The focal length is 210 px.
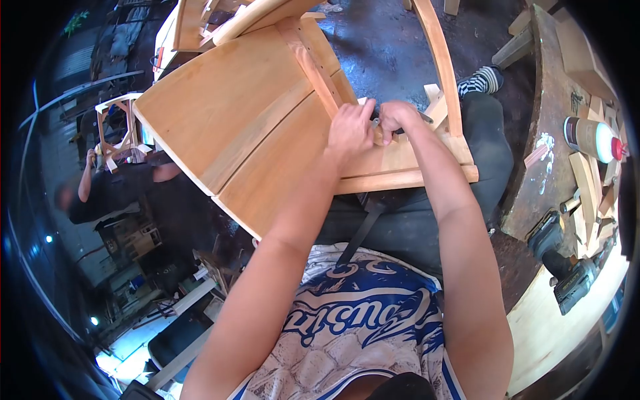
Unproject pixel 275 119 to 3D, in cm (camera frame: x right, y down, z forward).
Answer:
(-8.8, -16.8, 34.9)

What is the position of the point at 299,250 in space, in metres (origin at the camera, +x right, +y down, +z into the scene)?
(-0.032, 0.060, 0.292)

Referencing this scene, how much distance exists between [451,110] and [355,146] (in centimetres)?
24.9

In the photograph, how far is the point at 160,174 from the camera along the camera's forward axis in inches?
55.08

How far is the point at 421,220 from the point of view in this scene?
15.81 inches

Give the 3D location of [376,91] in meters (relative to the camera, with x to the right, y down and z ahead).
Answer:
(0.245, -0.530, 0.786)

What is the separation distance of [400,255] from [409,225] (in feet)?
0.222

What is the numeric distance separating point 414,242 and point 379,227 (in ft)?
0.276

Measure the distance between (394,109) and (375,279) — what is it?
1.112 ft

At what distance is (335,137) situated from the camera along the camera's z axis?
0.420 meters

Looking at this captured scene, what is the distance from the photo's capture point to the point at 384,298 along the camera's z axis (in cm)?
27.9

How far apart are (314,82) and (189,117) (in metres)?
0.310

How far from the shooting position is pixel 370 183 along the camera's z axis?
44.5 cm

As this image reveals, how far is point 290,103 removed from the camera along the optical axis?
1.227ft

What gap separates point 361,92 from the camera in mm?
822

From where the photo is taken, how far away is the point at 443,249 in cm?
25.1

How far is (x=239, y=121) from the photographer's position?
0.292m

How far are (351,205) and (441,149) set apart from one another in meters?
0.287
